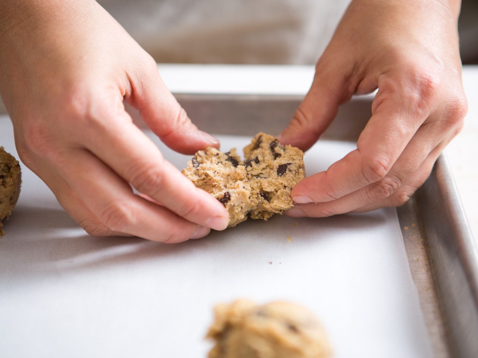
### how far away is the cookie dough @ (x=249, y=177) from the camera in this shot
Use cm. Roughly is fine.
30

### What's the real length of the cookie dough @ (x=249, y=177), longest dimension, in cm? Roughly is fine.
6

